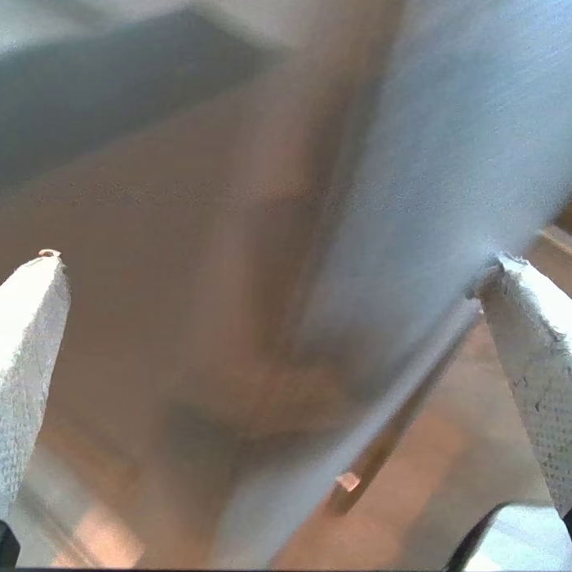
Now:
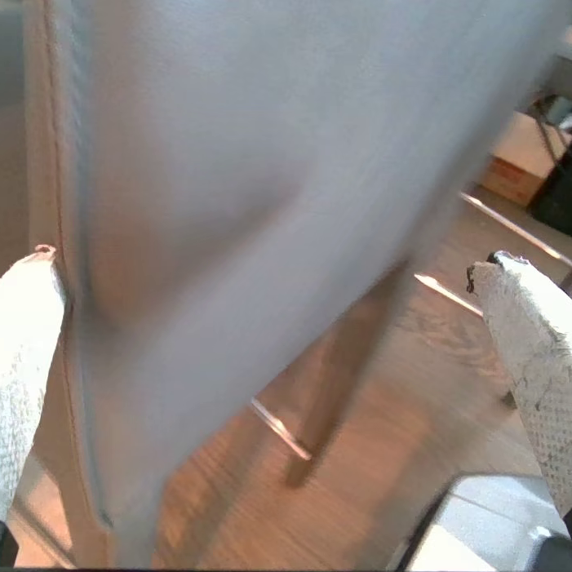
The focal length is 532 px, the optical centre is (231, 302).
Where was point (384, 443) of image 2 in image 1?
[438, 477]
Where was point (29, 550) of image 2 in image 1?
out of view
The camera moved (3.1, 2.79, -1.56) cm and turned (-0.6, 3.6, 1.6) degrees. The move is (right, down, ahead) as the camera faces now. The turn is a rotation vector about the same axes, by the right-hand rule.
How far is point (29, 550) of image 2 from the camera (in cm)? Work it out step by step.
Match in image 1: out of view, so can't triangulate
Depth by eye ≈ 70.3 cm
